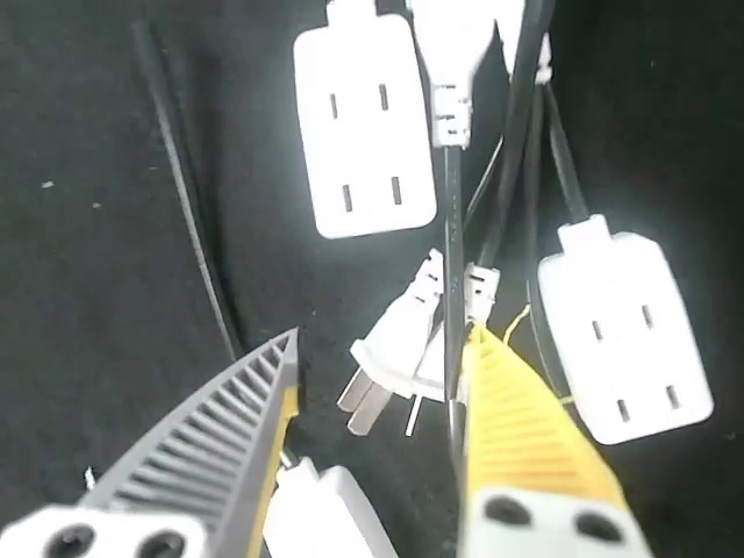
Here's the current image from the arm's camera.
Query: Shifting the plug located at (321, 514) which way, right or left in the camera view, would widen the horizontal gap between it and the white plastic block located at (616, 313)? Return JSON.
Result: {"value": "left"}
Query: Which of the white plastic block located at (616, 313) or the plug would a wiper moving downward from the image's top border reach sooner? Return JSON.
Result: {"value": "the white plastic block"}
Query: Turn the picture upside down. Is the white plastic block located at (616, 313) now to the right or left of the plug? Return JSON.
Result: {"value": "left"}
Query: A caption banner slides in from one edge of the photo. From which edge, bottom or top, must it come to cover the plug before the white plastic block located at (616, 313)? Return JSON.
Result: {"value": "bottom"}
